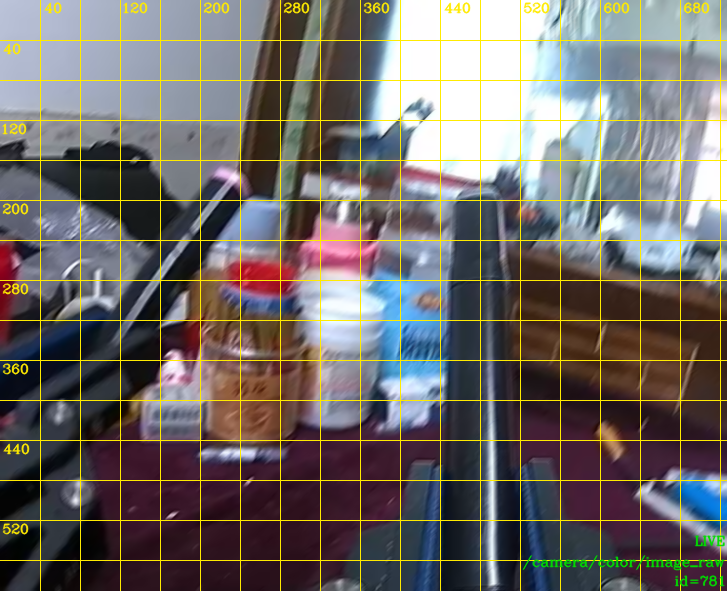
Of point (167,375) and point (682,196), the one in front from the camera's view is point (167,375).
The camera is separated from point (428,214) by 55.1 cm.
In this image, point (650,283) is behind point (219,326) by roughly 68.7 cm.
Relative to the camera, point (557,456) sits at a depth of 50.3 cm.
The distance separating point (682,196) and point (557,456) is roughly 97.4 cm.
